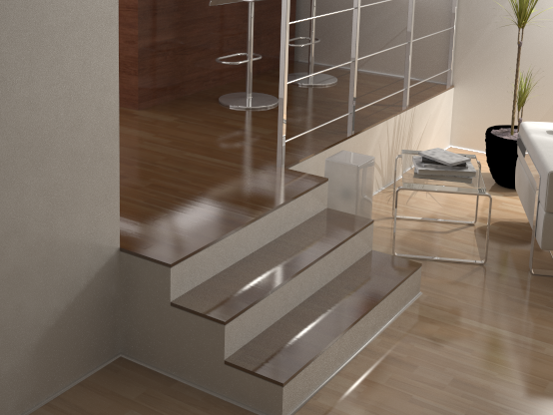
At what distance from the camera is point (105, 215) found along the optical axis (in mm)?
3297

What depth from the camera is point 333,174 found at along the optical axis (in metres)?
4.44

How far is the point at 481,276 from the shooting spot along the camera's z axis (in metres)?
4.37

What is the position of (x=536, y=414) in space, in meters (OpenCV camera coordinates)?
(0.93, 0.72, 3.33)

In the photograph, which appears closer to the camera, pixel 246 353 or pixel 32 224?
pixel 32 224

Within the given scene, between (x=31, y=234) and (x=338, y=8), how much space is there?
160 inches

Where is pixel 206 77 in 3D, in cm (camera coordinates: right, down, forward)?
(-47, -87, 581)

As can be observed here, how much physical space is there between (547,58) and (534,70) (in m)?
0.12

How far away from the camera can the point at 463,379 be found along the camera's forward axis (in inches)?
139

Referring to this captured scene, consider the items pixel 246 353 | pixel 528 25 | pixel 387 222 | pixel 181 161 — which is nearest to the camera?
pixel 246 353

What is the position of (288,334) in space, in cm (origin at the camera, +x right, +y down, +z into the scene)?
(5, 48, 347)

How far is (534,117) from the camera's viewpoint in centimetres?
597

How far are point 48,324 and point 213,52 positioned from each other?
303 centimetres

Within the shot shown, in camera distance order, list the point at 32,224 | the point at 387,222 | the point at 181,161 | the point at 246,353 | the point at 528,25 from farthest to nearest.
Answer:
1. the point at 528,25
2. the point at 387,222
3. the point at 181,161
4. the point at 246,353
5. the point at 32,224

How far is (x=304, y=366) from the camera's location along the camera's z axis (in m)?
3.28

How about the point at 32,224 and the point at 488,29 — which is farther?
the point at 488,29

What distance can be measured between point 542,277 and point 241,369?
1824 mm

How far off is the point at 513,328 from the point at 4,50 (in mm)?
2437

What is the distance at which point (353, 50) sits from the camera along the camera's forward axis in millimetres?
4813

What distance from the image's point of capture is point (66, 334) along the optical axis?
3272 mm

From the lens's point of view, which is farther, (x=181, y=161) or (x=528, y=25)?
(x=528, y=25)

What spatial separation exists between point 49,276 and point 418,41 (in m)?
3.88

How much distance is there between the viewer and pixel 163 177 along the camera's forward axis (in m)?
4.18
